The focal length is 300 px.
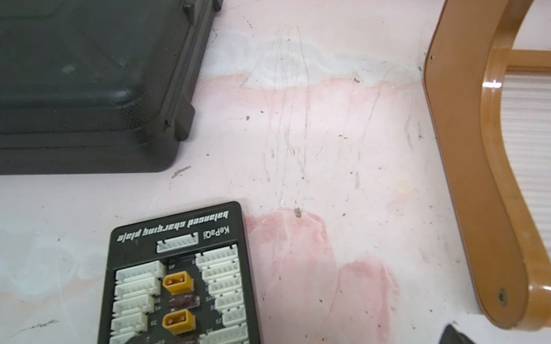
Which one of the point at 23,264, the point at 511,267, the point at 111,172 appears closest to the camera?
the point at 511,267

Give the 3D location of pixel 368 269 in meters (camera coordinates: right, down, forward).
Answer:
(0.050, 0.048, 0.155)

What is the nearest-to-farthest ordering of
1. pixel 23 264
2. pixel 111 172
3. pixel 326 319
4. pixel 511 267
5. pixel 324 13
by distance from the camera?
pixel 511 267, pixel 326 319, pixel 23 264, pixel 111 172, pixel 324 13

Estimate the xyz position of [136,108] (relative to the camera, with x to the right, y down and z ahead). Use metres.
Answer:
(-0.072, -0.031, 0.164)

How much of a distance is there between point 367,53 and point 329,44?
3.6cm

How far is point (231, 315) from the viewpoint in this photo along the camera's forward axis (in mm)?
131

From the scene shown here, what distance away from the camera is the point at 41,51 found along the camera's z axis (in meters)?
0.179

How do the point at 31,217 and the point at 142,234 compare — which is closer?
the point at 142,234

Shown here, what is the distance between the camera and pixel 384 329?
0.137m

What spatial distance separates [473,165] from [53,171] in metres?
0.246

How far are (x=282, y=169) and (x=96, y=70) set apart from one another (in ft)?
0.372

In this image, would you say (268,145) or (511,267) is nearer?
(511,267)

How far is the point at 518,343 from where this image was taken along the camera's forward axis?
12.8 centimetres

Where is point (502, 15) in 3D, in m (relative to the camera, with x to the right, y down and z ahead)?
(0.106, -0.068, 0.134)

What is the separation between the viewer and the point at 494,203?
129 millimetres

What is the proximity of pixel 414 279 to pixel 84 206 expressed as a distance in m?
0.196

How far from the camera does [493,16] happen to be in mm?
141

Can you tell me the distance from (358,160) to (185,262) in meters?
0.120

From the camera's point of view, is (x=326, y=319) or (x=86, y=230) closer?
(x=326, y=319)

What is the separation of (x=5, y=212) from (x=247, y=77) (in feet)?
0.600

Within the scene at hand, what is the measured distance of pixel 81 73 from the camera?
0.164 metres

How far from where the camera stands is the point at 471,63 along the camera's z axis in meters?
0.159

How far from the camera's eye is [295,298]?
0.150 meters
